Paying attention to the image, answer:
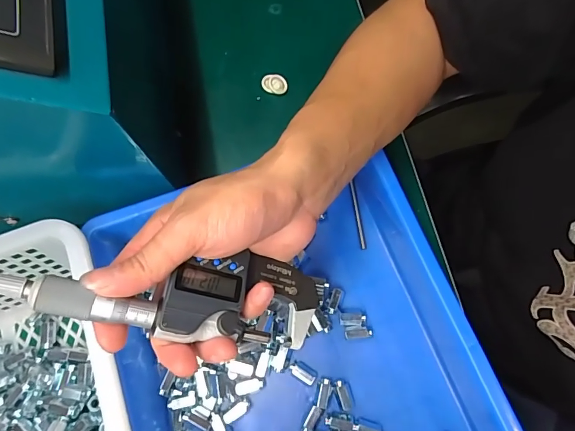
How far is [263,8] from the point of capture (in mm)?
437

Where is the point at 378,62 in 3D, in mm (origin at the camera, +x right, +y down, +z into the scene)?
(64, -107, 275)

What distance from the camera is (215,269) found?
21.6 cm

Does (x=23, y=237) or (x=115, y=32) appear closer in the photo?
(x=23, y=237)

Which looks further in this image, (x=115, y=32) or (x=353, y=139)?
(x=115, y=32)

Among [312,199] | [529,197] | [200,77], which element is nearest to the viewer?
[312,199]

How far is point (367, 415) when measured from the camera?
0.308 m

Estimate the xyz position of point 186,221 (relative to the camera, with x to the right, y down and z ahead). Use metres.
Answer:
(-0.049, 0.003, 0.193)

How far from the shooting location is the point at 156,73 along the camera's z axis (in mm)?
375

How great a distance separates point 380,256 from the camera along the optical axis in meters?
0.348

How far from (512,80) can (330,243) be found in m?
0.186

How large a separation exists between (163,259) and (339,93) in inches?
6.09

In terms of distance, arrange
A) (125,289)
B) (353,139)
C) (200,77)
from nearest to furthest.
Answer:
(125,289), (353,139), (200,77)

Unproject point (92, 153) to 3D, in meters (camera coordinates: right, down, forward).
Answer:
(-0.157, -0.050, 0.317)

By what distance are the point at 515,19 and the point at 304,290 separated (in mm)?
219

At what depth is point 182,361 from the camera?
0.197 m

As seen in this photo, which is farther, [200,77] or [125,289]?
[200,77]

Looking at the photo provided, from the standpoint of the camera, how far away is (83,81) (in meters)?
0.211

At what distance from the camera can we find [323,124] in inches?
9.55

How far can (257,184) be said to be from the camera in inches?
8.03

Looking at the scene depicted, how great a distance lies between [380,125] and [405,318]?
16.5 centimetres

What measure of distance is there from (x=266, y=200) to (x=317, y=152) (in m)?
0.046

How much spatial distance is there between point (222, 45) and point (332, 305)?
11.47 inches
